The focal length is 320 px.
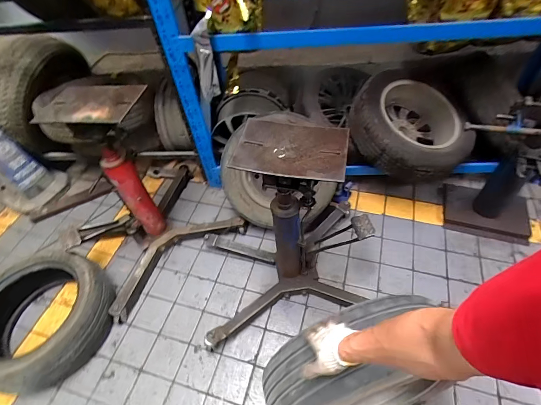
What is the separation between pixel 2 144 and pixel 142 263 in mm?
1064

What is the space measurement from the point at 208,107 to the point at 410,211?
48.17 inches

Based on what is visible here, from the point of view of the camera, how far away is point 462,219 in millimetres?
1677

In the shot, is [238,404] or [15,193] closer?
[238,404]

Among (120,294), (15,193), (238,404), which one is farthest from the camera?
(15,193)

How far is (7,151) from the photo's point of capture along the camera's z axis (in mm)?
1794

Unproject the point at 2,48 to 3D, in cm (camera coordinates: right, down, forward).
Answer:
(-129.5, -74.5, 152.7)

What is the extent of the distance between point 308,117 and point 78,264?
1.322 meters

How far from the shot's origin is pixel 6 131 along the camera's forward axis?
175.7 cm

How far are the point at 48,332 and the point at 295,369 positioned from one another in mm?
1378

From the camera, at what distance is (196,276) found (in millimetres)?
1623

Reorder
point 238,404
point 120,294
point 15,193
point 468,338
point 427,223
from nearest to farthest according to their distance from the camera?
1. point 468,338
2. point 238,404
3. point 120,294
4. point 427,223
5. point 15,193

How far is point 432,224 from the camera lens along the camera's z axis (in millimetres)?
1707

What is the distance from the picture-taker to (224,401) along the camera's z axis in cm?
125.9

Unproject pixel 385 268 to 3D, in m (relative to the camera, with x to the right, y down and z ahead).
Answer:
(0.570, 0.327, 1.563)

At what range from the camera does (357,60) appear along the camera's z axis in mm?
1877

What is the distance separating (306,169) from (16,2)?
1332 mm

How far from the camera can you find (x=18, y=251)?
185.5cm

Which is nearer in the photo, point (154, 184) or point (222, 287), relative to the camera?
point (222, 287)

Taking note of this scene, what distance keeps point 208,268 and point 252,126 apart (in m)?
0.875

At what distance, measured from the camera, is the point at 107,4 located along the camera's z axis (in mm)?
1194

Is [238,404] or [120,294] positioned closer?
[238,404]

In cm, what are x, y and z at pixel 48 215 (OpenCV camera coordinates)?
(-135.4, 7.8, 192.3)
